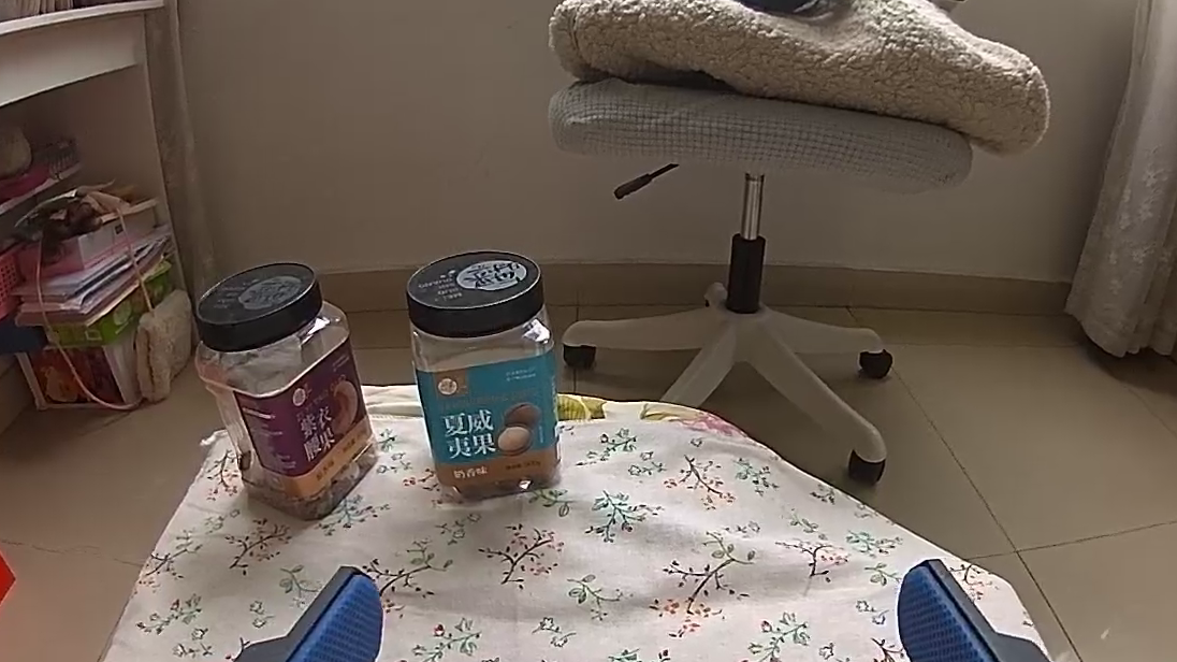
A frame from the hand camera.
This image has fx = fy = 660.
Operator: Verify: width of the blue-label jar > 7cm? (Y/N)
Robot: Y
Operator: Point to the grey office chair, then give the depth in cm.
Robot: (x=753, y=133), 62cm
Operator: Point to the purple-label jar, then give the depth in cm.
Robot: (x=282, y=389), 39cm
